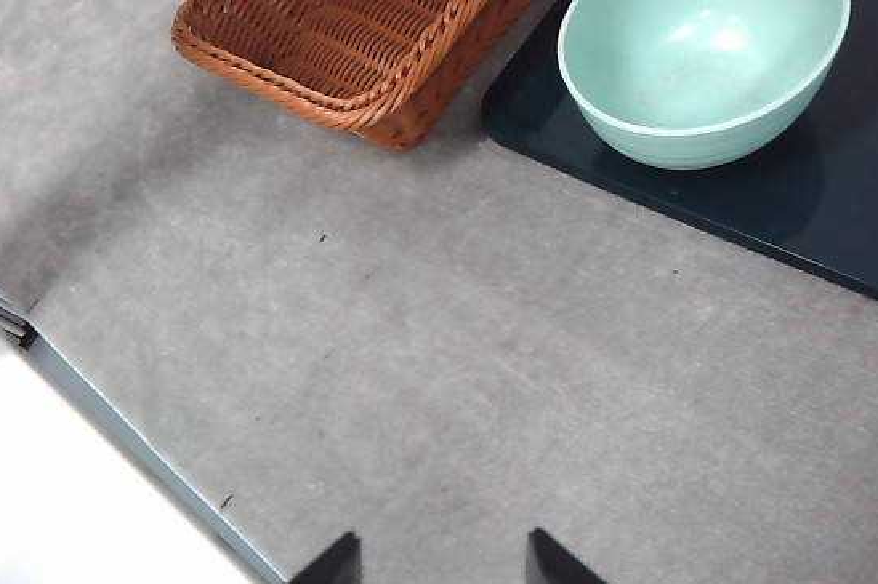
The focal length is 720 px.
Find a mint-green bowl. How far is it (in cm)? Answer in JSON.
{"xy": [686, 84], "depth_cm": 37.3}
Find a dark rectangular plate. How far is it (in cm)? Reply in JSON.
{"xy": [838, 200], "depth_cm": 32.2}
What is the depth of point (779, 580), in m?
0.28
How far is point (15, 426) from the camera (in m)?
0.45
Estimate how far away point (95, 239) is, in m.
0.49
